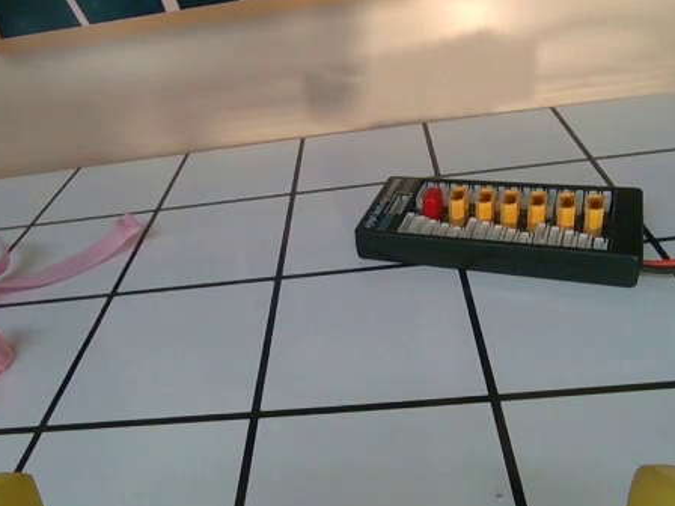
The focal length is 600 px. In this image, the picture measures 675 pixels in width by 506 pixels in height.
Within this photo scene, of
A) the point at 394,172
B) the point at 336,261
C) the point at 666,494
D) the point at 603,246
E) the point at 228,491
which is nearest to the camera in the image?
the point at 666,494

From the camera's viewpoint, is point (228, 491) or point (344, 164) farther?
point (344, 164)

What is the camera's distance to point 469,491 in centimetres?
20.8

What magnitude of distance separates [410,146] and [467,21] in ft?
0.33

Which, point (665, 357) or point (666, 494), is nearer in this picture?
point (666, 494)

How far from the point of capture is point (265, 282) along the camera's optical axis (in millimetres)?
333

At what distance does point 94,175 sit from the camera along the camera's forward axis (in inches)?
19.63

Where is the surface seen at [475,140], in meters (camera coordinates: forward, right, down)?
(0.450, 0.102, -0.083)

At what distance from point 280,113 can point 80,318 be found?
24.4 cm

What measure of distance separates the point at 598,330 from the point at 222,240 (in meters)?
0.23

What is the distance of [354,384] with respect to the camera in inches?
10.20

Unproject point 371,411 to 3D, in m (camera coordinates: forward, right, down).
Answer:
(0.245, 0.014, 0.066)

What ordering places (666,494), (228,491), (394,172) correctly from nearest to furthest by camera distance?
(666,494) < (228,491) < (394,172)

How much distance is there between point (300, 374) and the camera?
26.9 centimetres

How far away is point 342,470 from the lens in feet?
0.73

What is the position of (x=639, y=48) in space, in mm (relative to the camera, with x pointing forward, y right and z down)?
(454, 224, -151)

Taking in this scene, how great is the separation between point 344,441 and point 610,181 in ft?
0.81

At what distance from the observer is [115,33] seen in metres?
0.47

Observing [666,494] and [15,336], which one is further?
[15,336]

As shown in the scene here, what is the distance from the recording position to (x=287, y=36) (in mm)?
461

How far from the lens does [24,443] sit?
0.833 feet

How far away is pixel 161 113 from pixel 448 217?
0.28m

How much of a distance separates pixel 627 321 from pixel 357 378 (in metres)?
0.12
